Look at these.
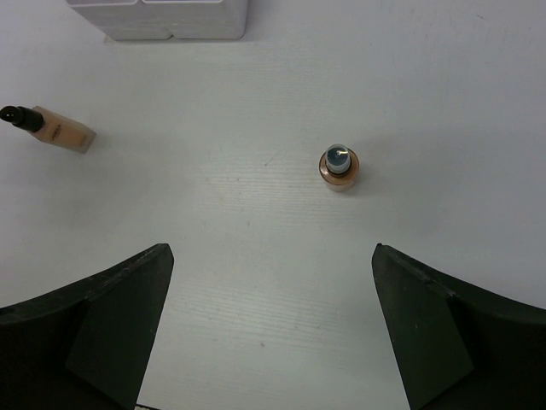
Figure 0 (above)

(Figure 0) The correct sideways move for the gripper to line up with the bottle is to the left.
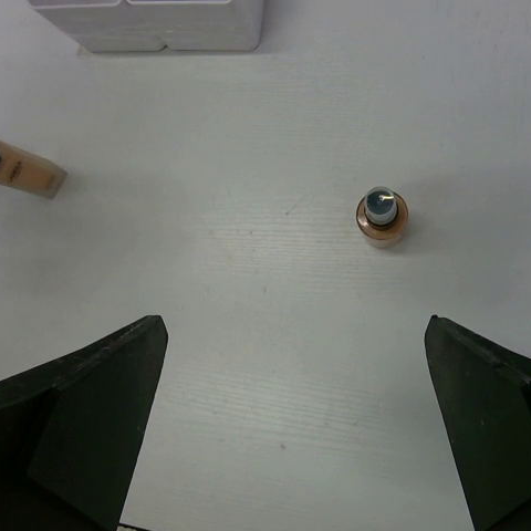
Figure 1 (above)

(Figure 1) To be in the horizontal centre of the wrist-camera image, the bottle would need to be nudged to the right.
